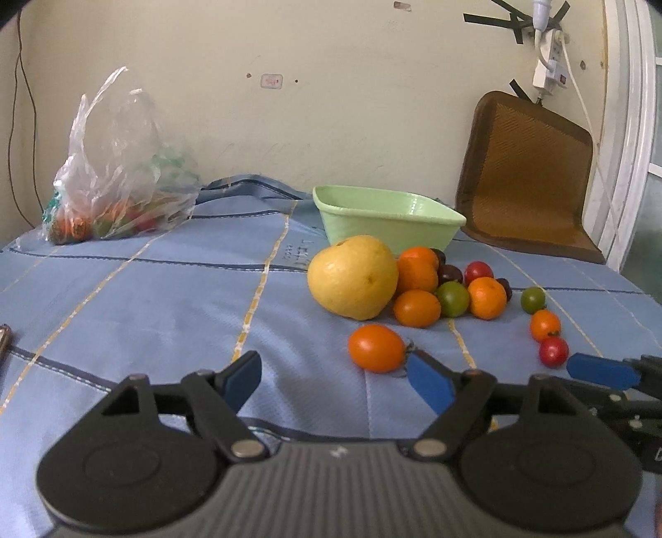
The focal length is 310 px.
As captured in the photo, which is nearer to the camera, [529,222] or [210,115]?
[210,115]

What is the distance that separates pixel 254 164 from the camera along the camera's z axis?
46.5 cm

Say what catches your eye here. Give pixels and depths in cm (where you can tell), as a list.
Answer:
- power strip (550, 62): 34.1 cm
- clear plastic bag (120, 182)
- brown woven chair mat (533, 178): 49.7 cm
- large yellow pomelo (351, 277): 19.6 cm
- lone orange tomato (376, 347): 17.2 cm
- light green basin (387, 219): 30.1 cm

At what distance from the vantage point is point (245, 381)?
0.118 m

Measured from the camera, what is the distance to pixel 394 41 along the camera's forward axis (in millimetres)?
380

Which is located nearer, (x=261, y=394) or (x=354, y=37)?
(x=261, y=394)

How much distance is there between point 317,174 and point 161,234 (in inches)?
10.56

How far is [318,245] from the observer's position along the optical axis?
34.1 cm

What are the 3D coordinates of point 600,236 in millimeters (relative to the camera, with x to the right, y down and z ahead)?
(646, -120, 553)

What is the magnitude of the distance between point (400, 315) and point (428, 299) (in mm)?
24

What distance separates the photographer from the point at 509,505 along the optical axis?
3.8 centimetres

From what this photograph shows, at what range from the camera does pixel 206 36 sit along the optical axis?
0.336m

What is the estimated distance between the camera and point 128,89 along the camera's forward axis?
0.246m

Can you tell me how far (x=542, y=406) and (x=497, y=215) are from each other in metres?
0.535

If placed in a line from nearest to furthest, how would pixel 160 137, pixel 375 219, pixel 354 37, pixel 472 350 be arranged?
pixel 472 350
pixel 375 219
pixel 160 137
pixel 354 37

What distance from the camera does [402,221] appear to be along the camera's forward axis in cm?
30.3

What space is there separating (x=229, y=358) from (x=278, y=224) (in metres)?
0.245

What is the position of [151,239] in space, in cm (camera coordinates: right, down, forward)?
(-22.5, -5.4, 31.8)
